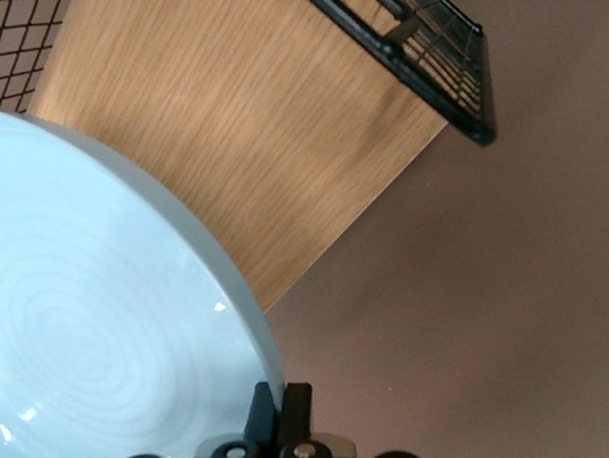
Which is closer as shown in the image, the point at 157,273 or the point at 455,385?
the point at 157,273

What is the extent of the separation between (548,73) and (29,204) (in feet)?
0.972

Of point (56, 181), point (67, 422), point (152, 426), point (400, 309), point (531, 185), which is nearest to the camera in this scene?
point (56, 181)

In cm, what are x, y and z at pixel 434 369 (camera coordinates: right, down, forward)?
(11.1, 12.0, 43.7)

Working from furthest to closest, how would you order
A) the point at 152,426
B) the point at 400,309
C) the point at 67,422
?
the point at 400,309, the point at 67,422, the point at 152,426

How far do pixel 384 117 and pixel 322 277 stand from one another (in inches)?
9.81

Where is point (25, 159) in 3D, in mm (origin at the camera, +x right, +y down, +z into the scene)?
(-84, -21, 156)

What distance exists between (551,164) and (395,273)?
0.460 feet

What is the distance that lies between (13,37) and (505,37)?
384mm

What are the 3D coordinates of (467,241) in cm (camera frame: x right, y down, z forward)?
(12.1, 0.9, 38.0)

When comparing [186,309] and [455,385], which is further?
[455,385]

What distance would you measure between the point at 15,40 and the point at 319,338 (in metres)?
0.360

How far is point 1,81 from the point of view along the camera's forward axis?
0.446 m

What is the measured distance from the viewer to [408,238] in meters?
0.393

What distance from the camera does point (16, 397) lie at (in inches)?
8.70

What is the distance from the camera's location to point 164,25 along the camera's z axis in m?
0.209

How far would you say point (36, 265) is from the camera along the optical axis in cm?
18.1

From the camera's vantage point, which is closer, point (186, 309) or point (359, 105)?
point (186, 309)

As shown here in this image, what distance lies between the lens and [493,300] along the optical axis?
1.293ft

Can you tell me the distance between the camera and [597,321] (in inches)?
14.82

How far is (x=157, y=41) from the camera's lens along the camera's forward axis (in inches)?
8.39

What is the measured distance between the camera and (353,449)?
0.130m

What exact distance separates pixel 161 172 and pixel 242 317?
125mm
